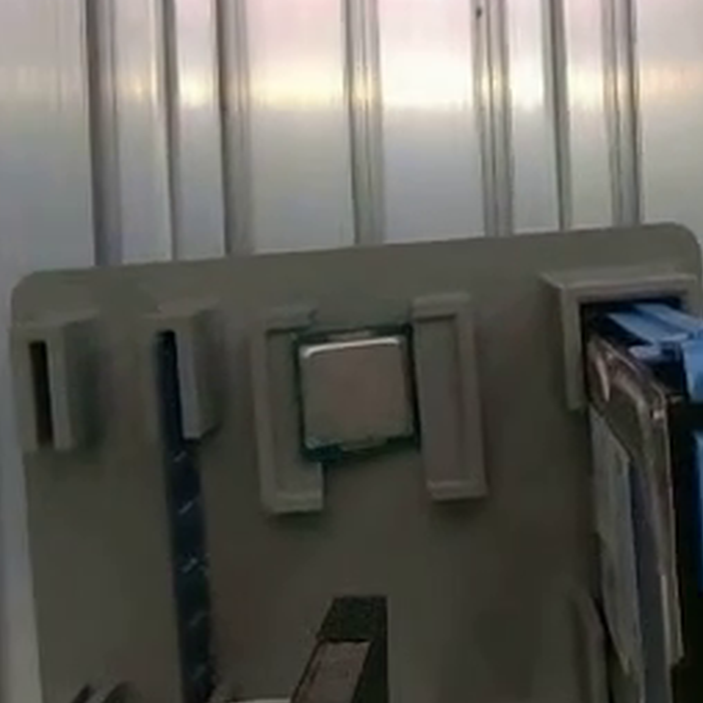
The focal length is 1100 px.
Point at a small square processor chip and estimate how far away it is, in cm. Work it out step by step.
Position in the image: (355, 388)
Edges: (351, 336), (361, 449)
Apparent span = √((361 − 351)² + (449 − 336)²) = 113 px
Actual span ≈ 3.3 cm
Distance from the camera = focal length × actual span / apparent span = 1100 × 3.3 / 113 = 32.1 cm
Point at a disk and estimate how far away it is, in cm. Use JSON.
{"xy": [637, 477], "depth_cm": 21.2}
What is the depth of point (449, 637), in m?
0.33
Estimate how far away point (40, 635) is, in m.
0.33
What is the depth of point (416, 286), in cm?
33.0
